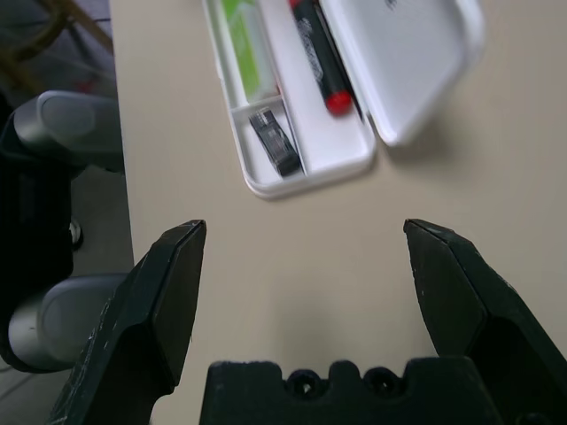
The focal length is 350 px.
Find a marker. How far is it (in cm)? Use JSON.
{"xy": [325, 66], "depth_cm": 23.7}
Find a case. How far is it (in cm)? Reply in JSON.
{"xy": [404, 49], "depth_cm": 18.9}
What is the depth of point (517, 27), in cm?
24.5
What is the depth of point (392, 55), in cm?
20.0
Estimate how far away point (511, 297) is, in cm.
7.9
